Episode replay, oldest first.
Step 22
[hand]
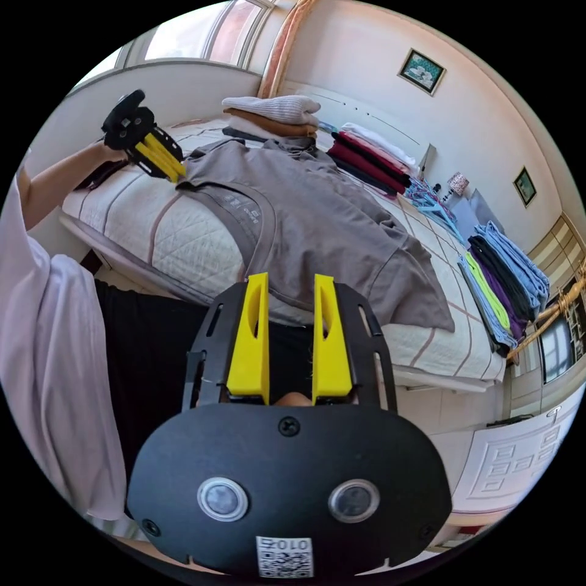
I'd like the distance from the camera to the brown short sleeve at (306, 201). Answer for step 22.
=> roughly 33.7 centimetres
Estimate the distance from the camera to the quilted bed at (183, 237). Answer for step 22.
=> roughly 24.8 centimetres
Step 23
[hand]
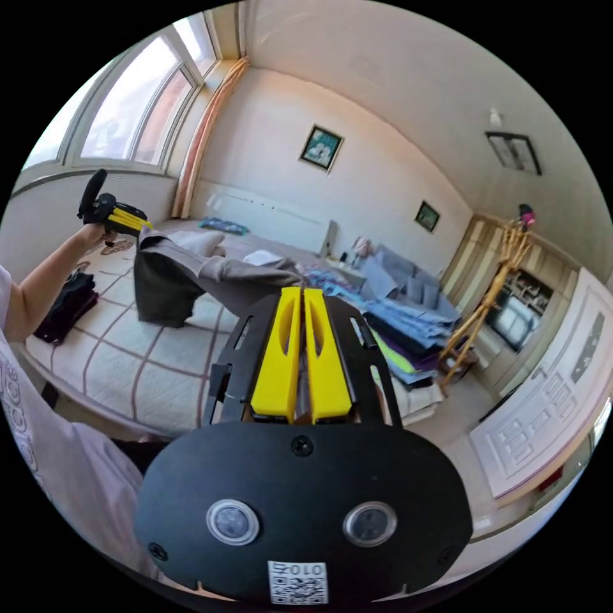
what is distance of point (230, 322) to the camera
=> roughly 65.5 centimetres
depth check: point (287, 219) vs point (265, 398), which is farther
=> point (287, 219)
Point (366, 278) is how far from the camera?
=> roughly 258.2 centimetres
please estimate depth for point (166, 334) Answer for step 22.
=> roughly 18.7 centimetres
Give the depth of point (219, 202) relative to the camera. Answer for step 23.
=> roughly 202.9 centimetres
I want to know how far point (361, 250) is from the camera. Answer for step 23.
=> roughly 259.2 centimetres
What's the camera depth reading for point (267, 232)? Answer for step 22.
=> roughly 26.8 centimetres
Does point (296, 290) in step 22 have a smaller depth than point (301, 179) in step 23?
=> yes
